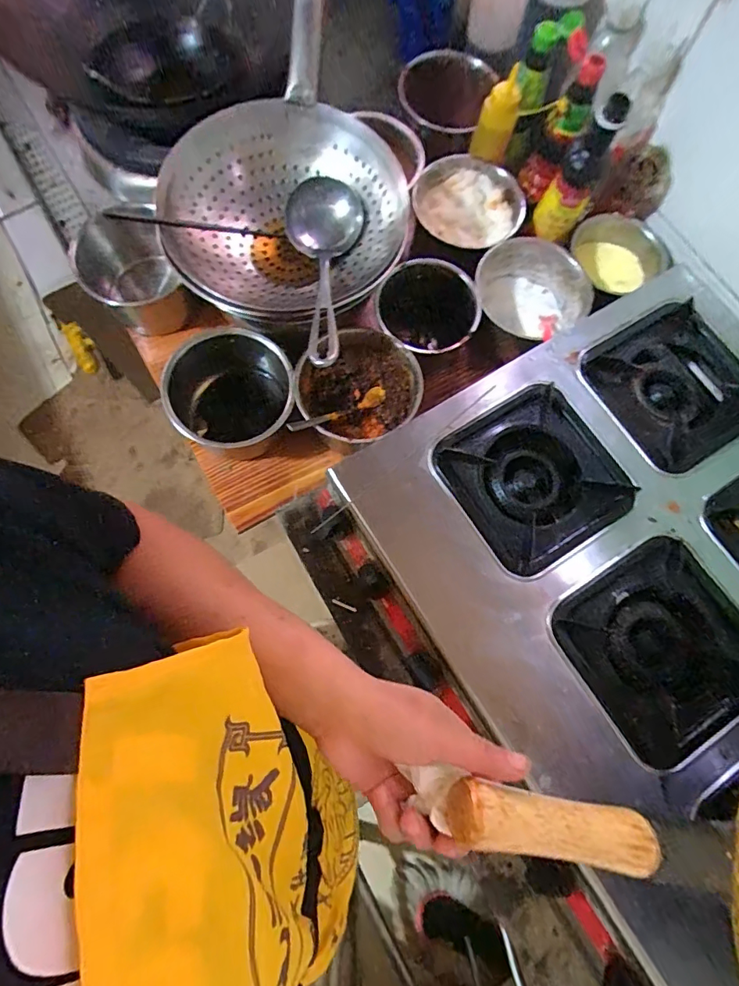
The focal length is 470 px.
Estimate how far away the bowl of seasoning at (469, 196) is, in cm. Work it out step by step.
Opposite edges: (412, 202), (526, 202)
Real span ≈ 16.4 cm
Apparent span = 526 - 412 = 114 px
Depth = focal length * real span / apparent span = 470 * 16.4 / 114 = 67.6 cm
